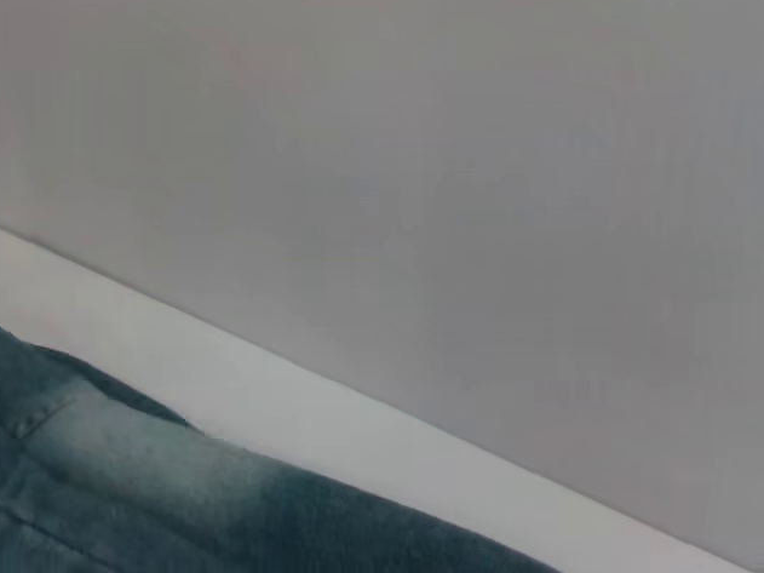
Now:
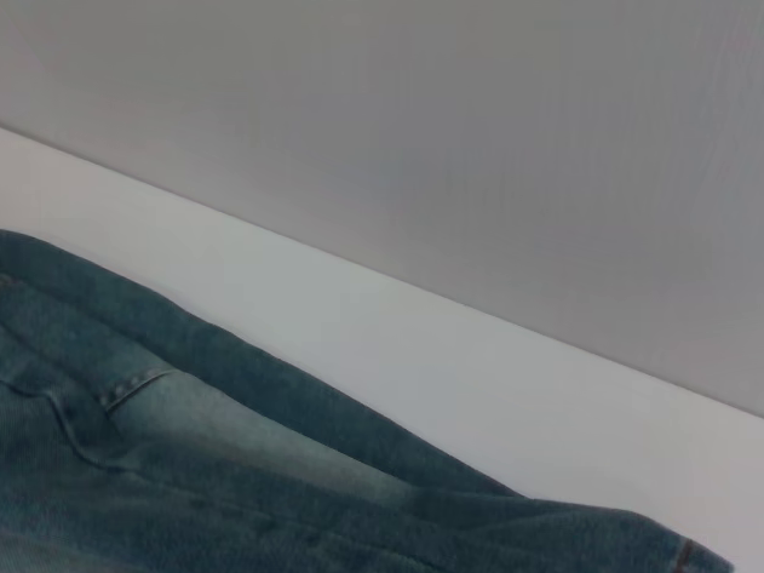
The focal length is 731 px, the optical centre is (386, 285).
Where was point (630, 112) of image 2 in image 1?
[624, 254]
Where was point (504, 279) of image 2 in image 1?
[516, 419]
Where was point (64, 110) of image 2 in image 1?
[146, 252]
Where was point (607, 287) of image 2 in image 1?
[611, 429]
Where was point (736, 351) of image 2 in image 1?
[738, 503]
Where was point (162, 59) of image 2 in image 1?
[236, 207]
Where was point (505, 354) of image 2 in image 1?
[513, 495]
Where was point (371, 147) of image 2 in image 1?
[401, 285]
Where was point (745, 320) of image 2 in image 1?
[743, 467]
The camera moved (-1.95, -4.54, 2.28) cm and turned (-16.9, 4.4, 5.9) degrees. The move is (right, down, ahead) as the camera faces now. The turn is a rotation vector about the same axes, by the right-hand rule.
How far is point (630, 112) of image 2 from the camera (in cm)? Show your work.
In image 1: (624, 254)
Lens distortion: small
Corrected for the turn = (624, 254) rotated by (16.9, -4.4, -5.9) degrees = (560, 9)
Shift in y = 9 - 112 = -103 px
Pixels from centre = 9 - 285 = -276 px
Depth = (focal length × move down - pixels from centre × move ahead) / shift = (731 × (-4.54) - (-276) × 2.28) / (-103) = (-3318.74 - (-629.28)) / (-103) = -2689.46 / (-103) = 26.1 cm
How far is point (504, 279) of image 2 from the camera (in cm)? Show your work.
In image 1: (516, 419)
Lens distortion: small
Corrected for the turn = (516, 419) rotated by (16.9, -4.4, -5.9) degrees = (459, 191)
Shift in y = 191 - 279 = -88 px
Pixels from centre = 191 - 285 = -94 px
Depth = (focal length × move down - pixels from centre × move ahead) / shift = (731 × (-4.54) - (-94) × 2.28) / (-88) = (-3318.74 - (-214.32)) / (-88) = -3104.42 / (-88) = 35.3 cm
